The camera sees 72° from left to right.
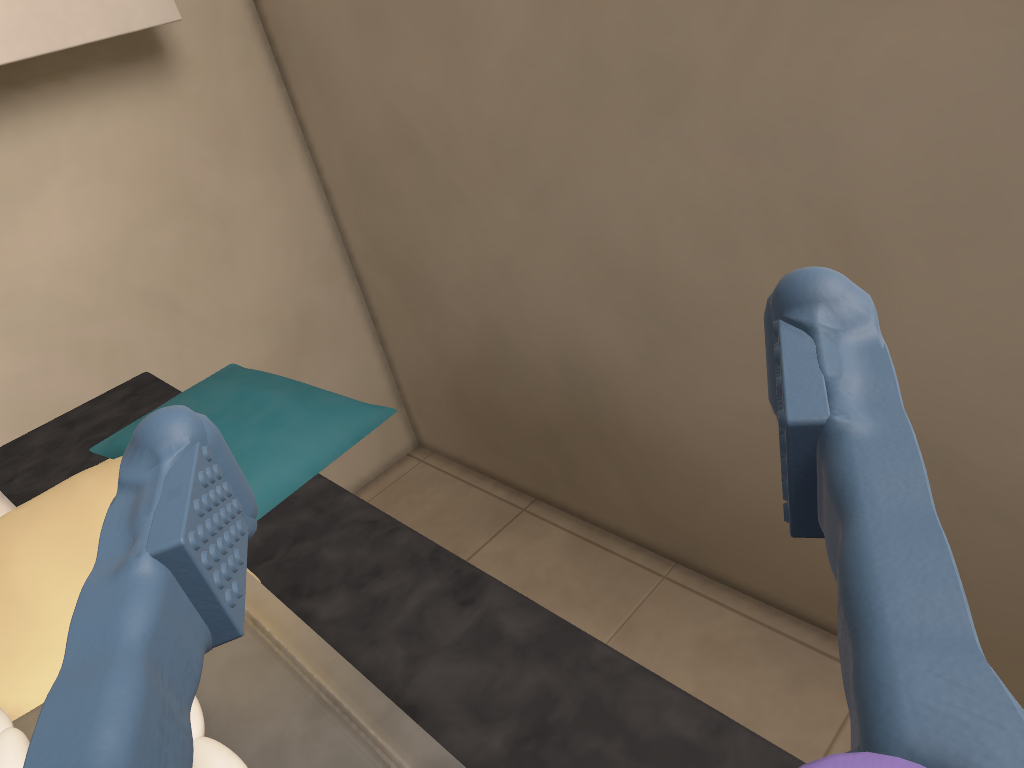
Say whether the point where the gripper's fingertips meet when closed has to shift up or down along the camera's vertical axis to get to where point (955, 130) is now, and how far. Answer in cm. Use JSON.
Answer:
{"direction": "up", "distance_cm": 29.2}

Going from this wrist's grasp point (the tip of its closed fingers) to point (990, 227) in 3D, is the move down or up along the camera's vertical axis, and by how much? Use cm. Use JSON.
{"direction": "up", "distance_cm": 18.8}

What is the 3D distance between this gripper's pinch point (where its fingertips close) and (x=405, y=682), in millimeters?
562

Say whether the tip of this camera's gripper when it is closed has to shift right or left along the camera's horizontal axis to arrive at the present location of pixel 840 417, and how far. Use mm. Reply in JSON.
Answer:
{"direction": "right", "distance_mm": 46}

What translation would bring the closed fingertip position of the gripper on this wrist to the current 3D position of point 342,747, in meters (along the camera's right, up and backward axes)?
(-0.134, -0.291, -0.441)

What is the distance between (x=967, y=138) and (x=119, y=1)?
146.4 centimetres

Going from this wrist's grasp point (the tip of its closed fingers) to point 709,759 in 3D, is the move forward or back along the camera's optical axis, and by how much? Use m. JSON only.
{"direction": "forward", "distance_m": 0.373}

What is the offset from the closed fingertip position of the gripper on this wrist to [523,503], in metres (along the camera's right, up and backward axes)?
(0.035, -0.323, -1.807)

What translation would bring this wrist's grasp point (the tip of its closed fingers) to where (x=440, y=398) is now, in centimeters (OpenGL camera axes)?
(-20.0, -3.8, -189.7)

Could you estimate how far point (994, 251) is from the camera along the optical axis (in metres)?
0.847

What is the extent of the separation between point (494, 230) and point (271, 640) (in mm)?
990

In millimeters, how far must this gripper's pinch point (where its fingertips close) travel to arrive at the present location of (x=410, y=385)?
2011

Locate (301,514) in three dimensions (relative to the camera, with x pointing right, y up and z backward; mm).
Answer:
(-258, -160, -873)

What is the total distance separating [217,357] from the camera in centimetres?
178.1

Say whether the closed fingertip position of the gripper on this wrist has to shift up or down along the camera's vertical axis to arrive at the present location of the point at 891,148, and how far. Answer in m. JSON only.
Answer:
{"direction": "up", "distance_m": 0.291}

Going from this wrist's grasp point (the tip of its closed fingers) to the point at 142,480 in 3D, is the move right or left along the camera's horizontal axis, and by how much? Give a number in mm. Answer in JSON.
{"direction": "left", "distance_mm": 58}

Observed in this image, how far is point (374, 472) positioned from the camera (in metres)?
2.207

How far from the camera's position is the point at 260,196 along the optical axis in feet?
5.802

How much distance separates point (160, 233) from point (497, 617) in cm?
136.6

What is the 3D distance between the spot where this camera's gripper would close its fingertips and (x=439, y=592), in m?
0.612
